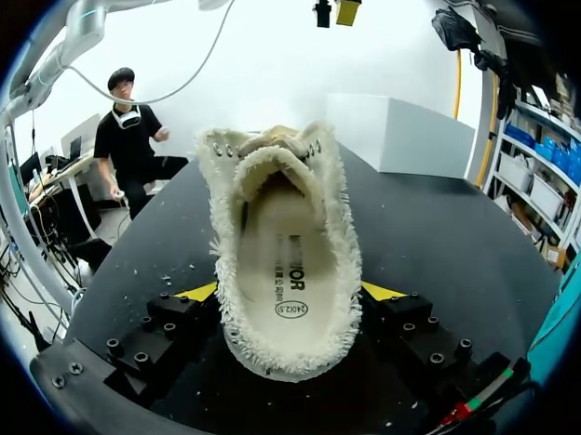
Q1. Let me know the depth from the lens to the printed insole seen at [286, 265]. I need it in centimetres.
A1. The camera is 11.8 cm from the printed insole seen at [286, 265].

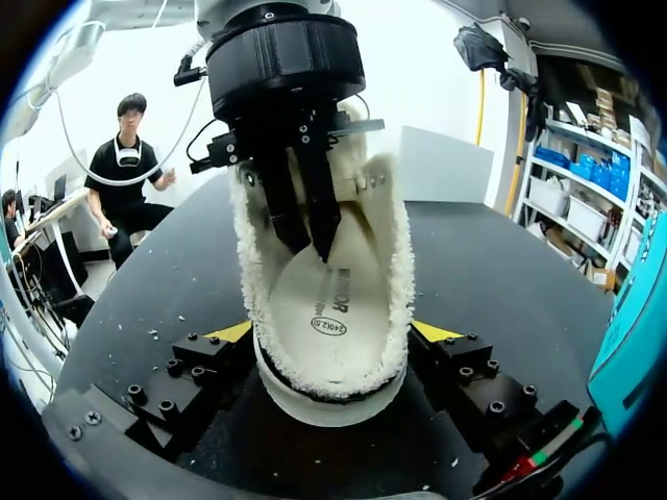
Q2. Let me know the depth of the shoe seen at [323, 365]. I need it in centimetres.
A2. The camera is 7.8 cm from the shoe seen at [323, 365].

